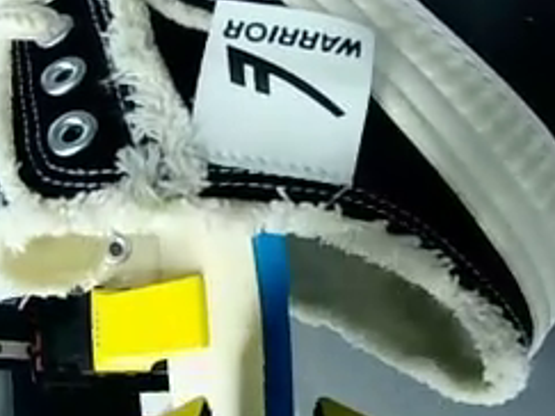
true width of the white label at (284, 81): 3.4 cm
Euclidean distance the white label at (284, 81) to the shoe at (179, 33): 2.9 cm
